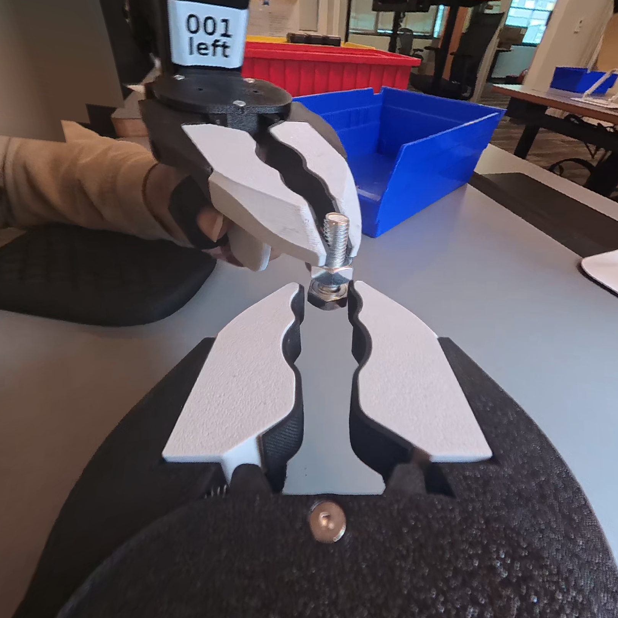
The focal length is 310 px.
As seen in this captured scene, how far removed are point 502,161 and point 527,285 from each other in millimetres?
415

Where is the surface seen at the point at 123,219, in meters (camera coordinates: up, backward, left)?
(0.075, -0.268, 0.154)

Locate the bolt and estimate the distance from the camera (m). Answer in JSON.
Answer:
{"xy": [336, 242], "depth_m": 0.115}

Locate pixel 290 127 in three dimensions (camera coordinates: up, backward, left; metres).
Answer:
(0.095, -0.162, 0.009)

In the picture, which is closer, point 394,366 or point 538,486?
point 538,486

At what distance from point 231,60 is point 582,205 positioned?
516 millimetres

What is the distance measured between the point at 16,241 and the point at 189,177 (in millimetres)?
258

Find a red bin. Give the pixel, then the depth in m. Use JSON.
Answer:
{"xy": [330, 69], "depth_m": 0.662}

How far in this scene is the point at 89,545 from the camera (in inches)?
2.09

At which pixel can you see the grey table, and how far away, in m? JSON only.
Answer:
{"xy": [477, 295], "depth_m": 0.278}

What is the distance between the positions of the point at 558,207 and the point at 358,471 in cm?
48.5

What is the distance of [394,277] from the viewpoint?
29.7 cm

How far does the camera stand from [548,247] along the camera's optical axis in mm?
342

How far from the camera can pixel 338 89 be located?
68.8 centimetres

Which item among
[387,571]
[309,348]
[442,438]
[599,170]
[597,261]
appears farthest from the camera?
[599,170]

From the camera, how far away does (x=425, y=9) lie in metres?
2.512

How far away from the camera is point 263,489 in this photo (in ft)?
0.190

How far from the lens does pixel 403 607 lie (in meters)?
0.041

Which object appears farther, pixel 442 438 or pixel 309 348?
pixel 309 348

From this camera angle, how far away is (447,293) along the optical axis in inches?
11.04

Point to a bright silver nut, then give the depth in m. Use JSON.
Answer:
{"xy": [331, 274], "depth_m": 0.123}
